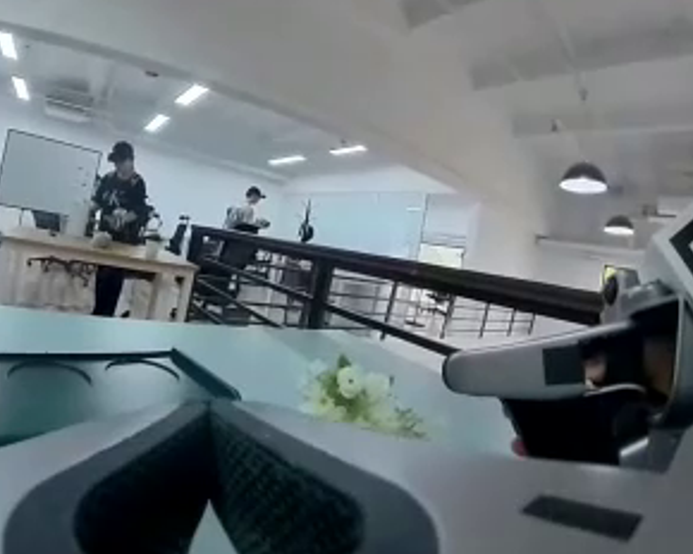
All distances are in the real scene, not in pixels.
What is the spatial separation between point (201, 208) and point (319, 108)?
3.39 meters

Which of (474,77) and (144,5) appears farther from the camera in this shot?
(474,77)

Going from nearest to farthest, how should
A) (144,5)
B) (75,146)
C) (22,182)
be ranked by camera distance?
1. (144,5)
2. (22,182)
3. (75,146)

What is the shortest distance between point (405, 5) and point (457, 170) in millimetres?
2059

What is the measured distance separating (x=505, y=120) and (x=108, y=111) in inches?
248.25

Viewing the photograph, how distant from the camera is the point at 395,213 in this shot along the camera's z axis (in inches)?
231.70

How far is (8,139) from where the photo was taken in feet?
7.92

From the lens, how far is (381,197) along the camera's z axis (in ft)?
19.64

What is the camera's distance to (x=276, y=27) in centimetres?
261.7

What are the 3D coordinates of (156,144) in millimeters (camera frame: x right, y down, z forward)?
(-2914, -2131, 4915)

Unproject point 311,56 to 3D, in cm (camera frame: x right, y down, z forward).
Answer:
(-19.2, -195.0, 291.0)

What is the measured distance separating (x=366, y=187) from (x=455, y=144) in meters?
1.74

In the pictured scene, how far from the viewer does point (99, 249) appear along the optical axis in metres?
1.68

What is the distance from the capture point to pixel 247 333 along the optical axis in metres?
0.87

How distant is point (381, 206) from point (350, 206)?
0.50m

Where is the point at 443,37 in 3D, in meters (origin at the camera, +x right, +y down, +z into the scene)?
(1.309, -2.691, 3.884)

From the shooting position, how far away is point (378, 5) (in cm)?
329.2

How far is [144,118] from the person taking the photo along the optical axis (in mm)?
4689

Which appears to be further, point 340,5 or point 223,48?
point 340,5

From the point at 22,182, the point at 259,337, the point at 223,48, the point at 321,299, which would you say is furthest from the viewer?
the point at 22,182

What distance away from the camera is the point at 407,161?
408.5 cm

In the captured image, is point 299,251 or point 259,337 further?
point 299,251

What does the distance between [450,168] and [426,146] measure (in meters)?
0.55
